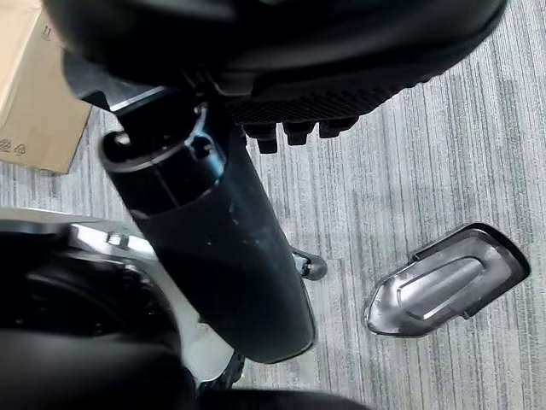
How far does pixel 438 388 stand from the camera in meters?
0.563

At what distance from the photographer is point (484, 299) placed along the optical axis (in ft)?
1.823

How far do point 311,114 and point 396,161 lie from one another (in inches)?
24.38

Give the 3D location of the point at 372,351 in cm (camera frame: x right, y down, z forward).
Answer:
(22.7, 31.8, 59.2)

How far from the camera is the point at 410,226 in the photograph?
1.963 ft

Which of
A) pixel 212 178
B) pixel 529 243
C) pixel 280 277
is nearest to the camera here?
pixel 212 178

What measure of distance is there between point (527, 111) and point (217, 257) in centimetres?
83.0

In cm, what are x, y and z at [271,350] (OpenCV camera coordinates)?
(0.0, 4.3, 8.1)

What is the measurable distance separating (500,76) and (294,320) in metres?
0.814

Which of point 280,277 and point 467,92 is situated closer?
point 280,277

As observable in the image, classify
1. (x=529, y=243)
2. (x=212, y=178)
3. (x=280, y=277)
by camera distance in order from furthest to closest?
(x=529, y=243) → (x=280, y=277) → (x=212, y=178)

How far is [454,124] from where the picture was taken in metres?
0.607

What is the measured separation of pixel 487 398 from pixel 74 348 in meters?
0.782

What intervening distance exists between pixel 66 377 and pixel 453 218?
0.697 m

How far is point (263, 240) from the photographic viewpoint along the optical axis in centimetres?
6.4

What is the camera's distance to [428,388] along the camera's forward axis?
0.566 m

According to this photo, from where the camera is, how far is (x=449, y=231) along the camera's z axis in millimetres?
585

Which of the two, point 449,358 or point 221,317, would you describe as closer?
point 221,317

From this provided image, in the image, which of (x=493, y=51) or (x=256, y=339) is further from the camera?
(x=493, y=51)

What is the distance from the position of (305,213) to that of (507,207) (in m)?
0.442

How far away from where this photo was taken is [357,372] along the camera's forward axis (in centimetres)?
59.1

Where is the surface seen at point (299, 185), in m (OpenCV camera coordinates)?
(0.064, -0.065, 0.631)

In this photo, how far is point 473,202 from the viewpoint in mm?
587
